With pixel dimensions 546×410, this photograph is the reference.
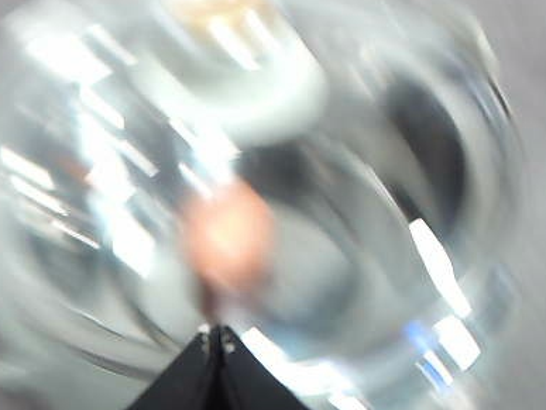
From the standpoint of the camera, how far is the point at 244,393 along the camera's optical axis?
0.099 m

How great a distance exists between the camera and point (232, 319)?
340mm

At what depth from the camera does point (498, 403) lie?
14.10 inches

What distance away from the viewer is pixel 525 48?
57.0 centimetres

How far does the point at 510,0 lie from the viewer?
0.606 metres

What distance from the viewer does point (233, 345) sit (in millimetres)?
119

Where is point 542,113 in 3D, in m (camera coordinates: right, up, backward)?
(0.209, 0.071, -0.524)

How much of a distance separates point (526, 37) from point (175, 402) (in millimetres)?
564

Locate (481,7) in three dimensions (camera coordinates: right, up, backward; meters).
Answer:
(0.186, 0.178, -0.602)

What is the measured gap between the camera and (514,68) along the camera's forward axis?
556mm

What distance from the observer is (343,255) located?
1.217ft

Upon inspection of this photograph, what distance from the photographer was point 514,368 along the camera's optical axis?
0.374 m

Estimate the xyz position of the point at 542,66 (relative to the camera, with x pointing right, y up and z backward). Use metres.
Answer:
(0.221, 0.114, -0.557)
